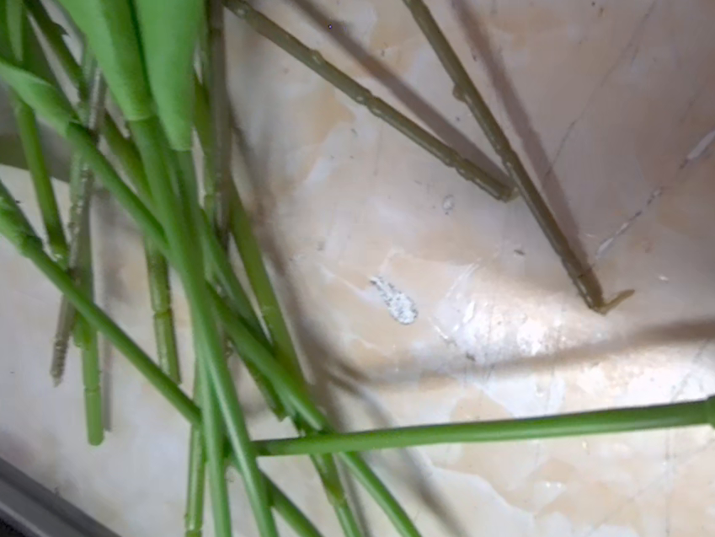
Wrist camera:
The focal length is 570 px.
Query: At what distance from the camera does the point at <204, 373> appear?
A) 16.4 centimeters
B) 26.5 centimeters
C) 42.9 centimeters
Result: A
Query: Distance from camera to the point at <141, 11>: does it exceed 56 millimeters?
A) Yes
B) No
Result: A
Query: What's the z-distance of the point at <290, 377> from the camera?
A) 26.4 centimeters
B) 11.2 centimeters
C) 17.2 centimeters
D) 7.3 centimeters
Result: C
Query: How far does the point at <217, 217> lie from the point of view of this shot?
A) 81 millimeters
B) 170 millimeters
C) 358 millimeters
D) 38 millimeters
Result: B
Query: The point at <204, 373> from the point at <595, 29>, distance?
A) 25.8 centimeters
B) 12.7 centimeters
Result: B
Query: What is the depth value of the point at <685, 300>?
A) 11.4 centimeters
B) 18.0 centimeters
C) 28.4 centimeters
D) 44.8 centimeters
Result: A
